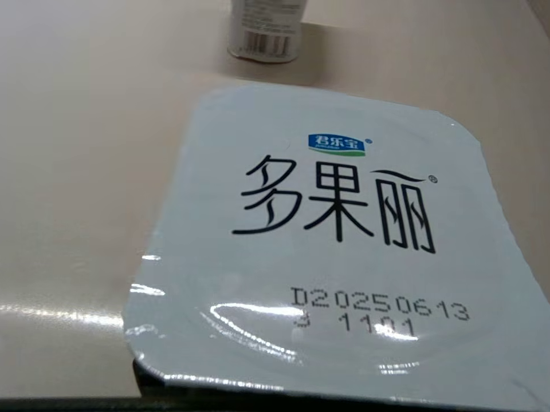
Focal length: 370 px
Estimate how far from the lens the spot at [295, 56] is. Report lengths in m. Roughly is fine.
0.23
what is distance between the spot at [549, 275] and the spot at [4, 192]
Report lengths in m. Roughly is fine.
0.26
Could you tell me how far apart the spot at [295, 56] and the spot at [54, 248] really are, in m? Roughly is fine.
0.17
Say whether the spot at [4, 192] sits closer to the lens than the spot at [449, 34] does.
Yes
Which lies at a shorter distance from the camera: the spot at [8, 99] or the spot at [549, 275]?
spot at [549, 275]
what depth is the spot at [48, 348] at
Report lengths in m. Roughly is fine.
0.13
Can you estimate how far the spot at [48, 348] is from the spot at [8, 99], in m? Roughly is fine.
0.14
